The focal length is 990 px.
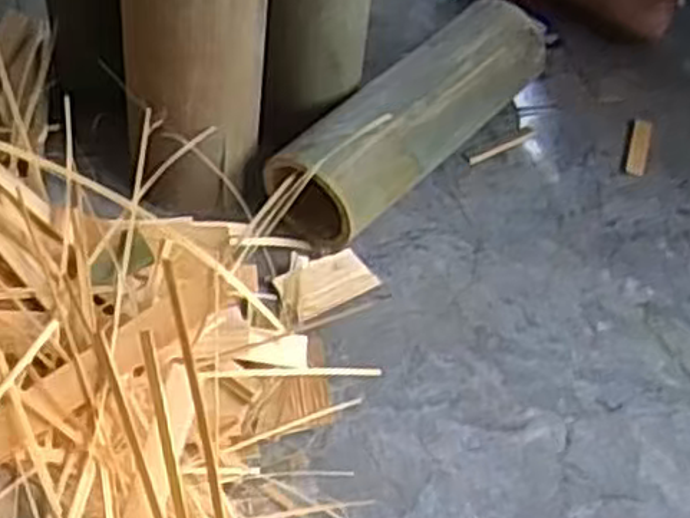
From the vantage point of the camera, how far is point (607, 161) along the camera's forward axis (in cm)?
89.4

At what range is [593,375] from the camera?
740 mm

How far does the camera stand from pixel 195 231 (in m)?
0.68

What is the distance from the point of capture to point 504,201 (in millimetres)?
842

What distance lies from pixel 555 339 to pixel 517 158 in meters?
0.19

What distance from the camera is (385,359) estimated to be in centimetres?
71.9

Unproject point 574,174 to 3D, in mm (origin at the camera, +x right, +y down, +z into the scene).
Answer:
(193, -70, 874)

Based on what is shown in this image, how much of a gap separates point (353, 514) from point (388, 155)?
0.27 m

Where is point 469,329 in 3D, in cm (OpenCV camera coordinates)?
(9.1, 5.4, 75.0)

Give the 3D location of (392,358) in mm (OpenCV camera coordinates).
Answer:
(33, 72, 720)

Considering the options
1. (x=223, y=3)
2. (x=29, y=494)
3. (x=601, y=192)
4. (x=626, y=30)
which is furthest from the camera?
(x=626, y=30)

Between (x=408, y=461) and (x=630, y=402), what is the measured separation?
6.93 inches

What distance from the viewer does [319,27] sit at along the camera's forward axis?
75.5 centimetres

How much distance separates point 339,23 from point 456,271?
208 mm

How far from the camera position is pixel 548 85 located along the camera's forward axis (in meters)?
0.93

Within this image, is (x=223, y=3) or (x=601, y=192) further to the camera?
(x=601, y=192)

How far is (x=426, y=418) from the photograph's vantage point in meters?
0.69

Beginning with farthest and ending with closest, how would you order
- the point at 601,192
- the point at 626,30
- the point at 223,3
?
the point at 626,30 > the point at 601,192 > the point at 223,3

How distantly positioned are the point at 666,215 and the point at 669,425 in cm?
20.9

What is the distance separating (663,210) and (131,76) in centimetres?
45.3

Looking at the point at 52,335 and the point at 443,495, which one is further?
the point at 443,495

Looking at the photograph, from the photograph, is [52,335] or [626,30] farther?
[626,30]

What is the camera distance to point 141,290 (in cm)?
61.8
